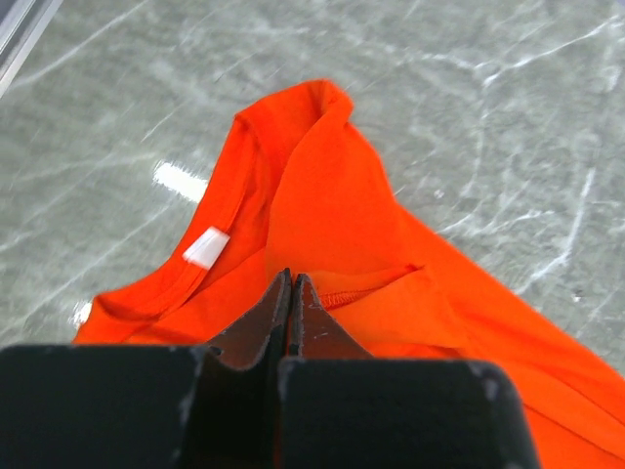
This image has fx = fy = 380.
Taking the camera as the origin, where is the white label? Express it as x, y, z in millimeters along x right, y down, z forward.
(-72, 10, 260)
